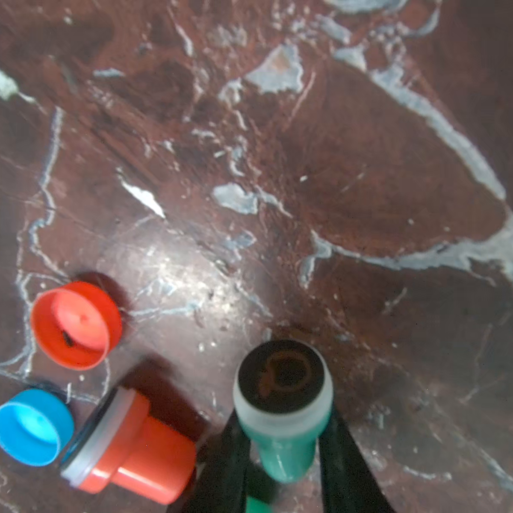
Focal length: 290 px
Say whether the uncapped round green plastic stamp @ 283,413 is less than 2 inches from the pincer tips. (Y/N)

Y

